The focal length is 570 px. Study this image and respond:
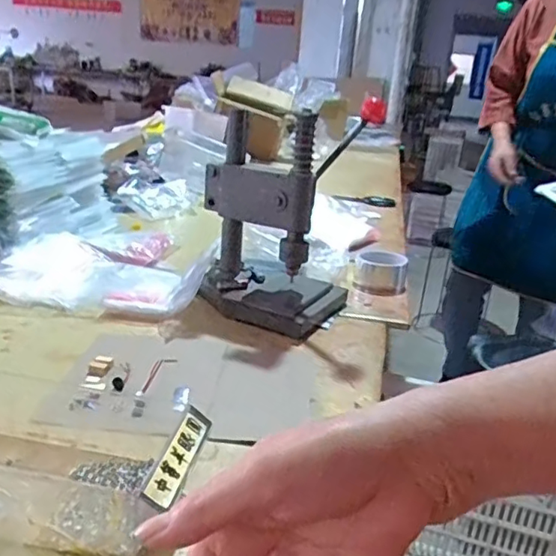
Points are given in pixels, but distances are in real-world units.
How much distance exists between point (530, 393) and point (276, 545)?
0.139 metres

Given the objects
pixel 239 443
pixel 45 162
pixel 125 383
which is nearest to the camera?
pixel 239 443

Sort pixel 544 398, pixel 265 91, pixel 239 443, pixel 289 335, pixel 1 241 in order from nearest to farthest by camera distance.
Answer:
1. pixel 544 398
2. pixel 239 443
3. pixel 289 335
4. pixel 1 241
5. pixel 265 91

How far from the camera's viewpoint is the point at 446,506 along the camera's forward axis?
10.08 inches

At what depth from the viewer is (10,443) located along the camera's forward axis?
0.534 metres

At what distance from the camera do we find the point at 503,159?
1.648 m

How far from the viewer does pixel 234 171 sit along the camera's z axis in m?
0.853

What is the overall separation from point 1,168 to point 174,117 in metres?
1.132

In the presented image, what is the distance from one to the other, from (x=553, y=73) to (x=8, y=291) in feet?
5.193

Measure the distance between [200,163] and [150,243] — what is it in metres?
0.678

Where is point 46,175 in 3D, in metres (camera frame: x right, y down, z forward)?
(-0.422, -0.186, 1.041)

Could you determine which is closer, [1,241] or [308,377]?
[308,377]

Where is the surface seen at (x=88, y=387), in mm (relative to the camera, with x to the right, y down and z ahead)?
(-212, 121, 638)

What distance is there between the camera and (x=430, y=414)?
0.256 m

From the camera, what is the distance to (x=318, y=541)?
0.826ft

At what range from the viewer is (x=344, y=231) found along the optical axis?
1314 millimetres

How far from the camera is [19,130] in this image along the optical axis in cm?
101.6

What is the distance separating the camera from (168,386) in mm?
655

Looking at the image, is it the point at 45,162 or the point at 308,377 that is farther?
the point at 45,162

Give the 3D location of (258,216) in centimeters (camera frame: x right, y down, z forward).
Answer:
(-3.0, -9.2, 85.4)

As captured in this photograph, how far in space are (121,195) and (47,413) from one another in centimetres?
94.8

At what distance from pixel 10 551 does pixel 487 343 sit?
123.3 cm

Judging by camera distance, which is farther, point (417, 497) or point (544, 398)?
point (544, 398)
